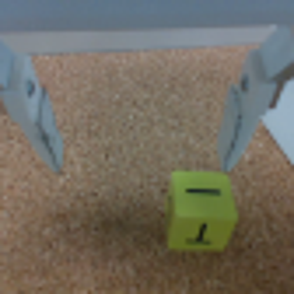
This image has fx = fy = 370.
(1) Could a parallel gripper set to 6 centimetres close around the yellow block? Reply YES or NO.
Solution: YES
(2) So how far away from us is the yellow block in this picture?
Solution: 20.2 centimetres
